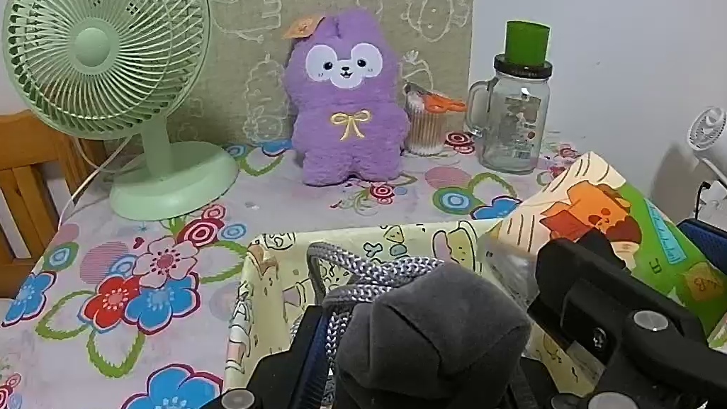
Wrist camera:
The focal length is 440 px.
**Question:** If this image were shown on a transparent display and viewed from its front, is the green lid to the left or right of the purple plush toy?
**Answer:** Right.

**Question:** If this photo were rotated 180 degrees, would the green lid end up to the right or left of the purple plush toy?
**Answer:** Left.

